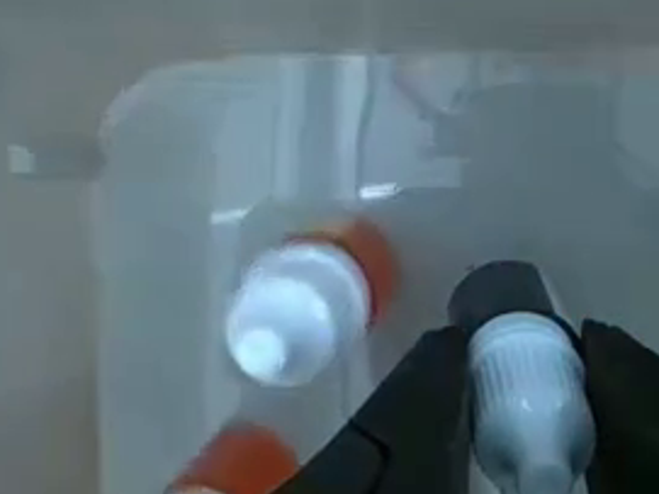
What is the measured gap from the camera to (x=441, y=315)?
0.135m

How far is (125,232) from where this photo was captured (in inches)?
5.74

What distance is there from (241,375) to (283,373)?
42 millimetres

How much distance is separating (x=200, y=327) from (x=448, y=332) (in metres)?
0.058

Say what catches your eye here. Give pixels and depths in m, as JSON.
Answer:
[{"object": "white cap", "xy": [524, 402], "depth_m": 0.083}]

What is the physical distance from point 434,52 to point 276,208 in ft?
0.125

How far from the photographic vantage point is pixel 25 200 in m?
0.151

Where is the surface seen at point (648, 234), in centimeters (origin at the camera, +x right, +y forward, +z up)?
(5.3, 12.5, 0.2)

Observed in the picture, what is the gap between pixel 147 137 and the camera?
0.143 meters

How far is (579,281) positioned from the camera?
12.9 centimetres

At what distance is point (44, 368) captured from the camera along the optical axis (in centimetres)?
15.4

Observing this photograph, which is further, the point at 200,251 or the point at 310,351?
the point at 200,251

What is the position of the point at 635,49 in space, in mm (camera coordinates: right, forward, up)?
(50, 122, 32)

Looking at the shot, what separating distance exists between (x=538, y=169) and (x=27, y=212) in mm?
92

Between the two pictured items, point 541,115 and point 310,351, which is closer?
point 310,351

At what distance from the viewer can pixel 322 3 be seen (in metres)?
0.134

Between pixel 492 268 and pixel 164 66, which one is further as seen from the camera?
pixel 164 66

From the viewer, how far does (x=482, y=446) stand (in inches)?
3.33
